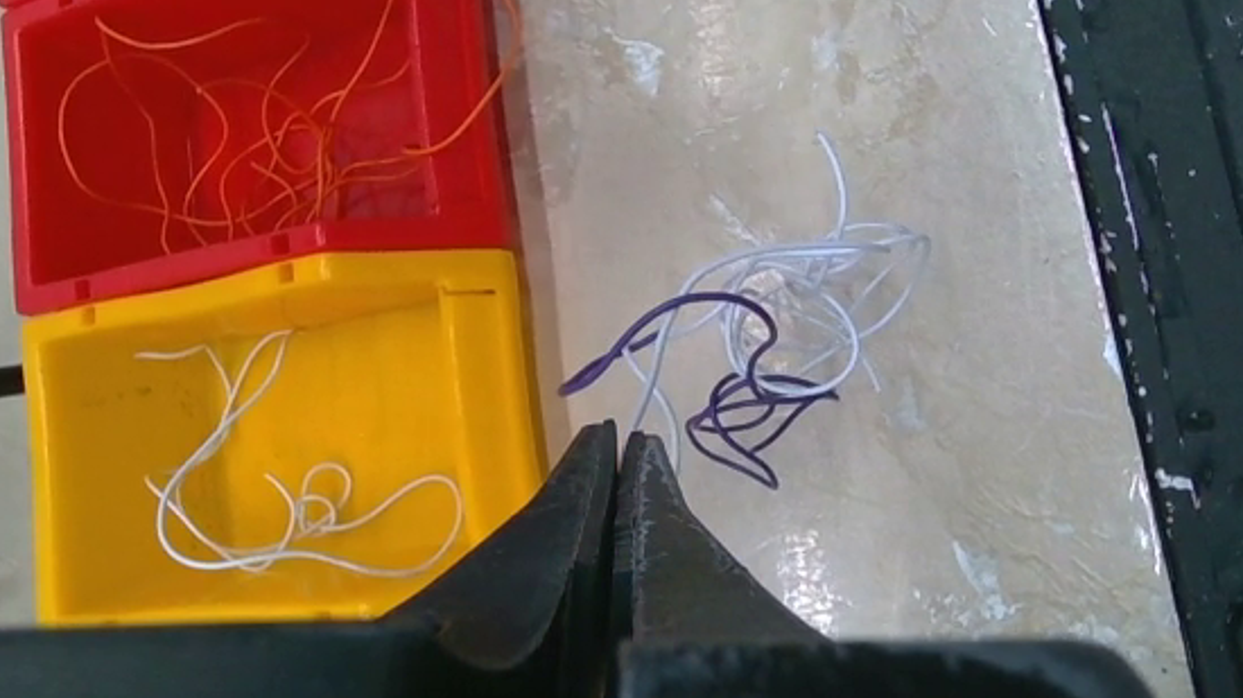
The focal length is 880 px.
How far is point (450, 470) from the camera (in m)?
0.351
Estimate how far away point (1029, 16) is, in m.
0.297
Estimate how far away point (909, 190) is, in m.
0.306
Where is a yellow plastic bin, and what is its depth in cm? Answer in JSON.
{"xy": [401, 382], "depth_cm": 36.1}
